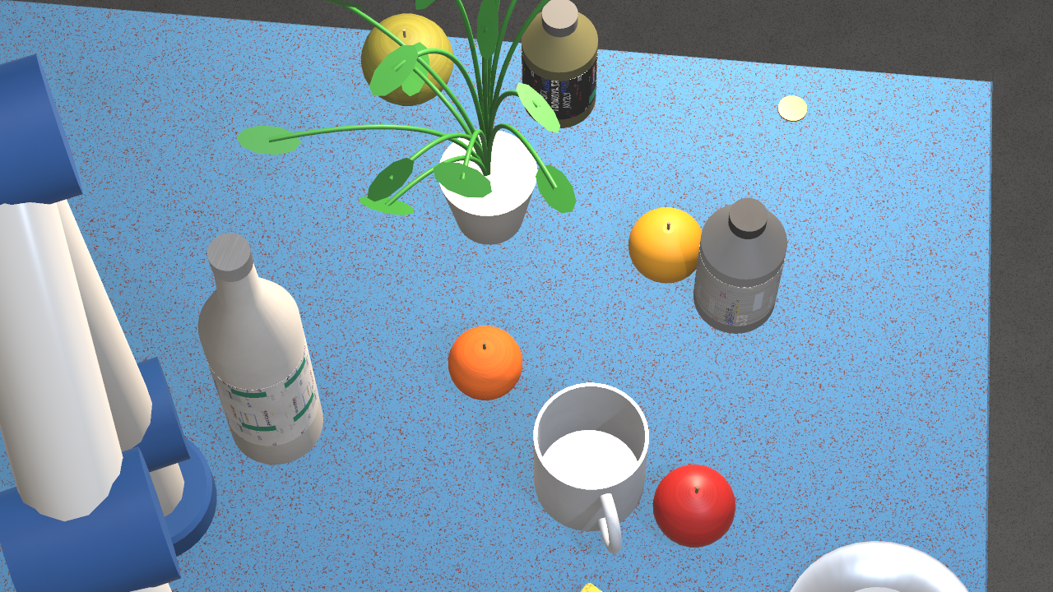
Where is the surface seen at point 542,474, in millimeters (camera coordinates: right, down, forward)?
(12, 138, 1681)

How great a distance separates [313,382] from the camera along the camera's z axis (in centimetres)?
170.3

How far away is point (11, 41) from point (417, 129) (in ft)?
1.493

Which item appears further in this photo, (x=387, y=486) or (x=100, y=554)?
(x=387, y=486)

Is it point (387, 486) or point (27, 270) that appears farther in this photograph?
point (387, 486)

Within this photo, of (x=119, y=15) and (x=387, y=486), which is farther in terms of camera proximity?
(x=119, y=15)

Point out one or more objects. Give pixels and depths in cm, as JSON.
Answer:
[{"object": "coin", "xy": [792, 108], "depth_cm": 190.7}]

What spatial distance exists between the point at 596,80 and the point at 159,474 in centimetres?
52.2

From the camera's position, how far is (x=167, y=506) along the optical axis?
5.559 ft

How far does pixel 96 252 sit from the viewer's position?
185.2 centimetres

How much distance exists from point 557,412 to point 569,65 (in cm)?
30.3

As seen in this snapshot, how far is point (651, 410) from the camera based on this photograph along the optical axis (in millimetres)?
1782

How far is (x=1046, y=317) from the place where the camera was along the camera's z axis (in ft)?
9.197

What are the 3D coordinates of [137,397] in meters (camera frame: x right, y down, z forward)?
(-0.271, 0.071, 1.517)

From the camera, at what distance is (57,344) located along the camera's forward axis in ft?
3.870

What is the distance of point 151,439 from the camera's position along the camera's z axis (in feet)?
5.169

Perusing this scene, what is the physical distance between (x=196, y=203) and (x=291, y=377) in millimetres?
292

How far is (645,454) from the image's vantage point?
1667 mm
